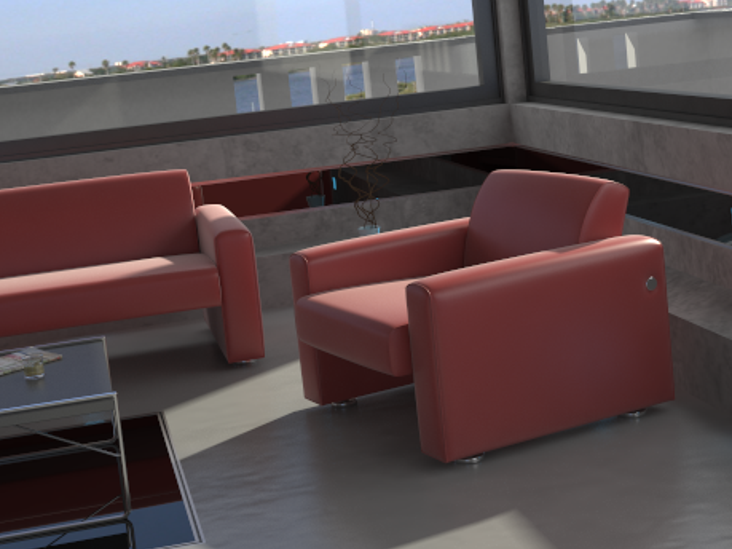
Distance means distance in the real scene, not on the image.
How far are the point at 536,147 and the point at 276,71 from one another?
5.22 ft

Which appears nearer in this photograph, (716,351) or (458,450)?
(458,450)

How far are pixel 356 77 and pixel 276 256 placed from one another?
1231 mm

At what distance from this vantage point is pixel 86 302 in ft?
21.0

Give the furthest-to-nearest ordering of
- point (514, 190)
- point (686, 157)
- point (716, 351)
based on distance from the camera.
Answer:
point (686, 157) → point (514, 190) → point (716, 351)

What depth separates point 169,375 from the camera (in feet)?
22.1

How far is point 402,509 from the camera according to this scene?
4660 mm

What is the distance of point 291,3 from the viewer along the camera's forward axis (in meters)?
8.23

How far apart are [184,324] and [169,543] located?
10.9ft

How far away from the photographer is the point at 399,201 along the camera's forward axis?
332 inches

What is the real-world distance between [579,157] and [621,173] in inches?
21.6

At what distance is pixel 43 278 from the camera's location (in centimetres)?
667

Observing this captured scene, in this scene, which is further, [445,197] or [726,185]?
[445,197]

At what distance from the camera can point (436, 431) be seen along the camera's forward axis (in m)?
4.95

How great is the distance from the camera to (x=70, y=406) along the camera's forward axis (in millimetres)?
4721

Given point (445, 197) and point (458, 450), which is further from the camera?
point (445, 197)

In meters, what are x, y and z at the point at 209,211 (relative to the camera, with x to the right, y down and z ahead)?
(-0.80, -0.32, 7.21)

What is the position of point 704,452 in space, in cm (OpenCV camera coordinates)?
(116, 61, 490)

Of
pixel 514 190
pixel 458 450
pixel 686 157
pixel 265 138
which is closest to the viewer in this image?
pixel 458 450

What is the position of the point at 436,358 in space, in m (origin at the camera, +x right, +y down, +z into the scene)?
(0.24, 0.28, 4.88)

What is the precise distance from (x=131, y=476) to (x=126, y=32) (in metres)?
3.52

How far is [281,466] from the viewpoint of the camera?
5.22 metres

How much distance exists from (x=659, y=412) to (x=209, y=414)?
6.14ft
